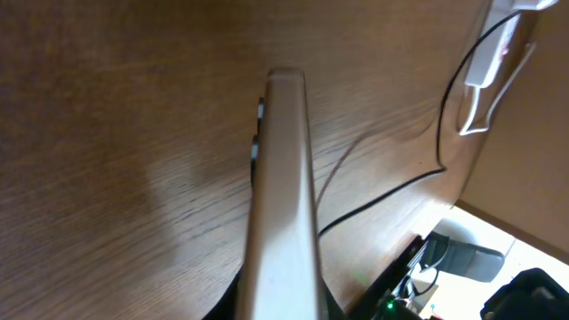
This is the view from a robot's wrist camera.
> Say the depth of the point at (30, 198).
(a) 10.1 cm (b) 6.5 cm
a
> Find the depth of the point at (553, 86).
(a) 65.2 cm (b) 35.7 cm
a
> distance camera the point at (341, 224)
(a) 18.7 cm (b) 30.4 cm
b
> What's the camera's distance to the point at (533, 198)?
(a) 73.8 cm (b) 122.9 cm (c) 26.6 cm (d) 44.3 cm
a
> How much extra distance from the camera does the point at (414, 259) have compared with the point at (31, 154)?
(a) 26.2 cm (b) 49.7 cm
b
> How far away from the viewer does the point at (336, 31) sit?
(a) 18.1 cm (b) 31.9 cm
a
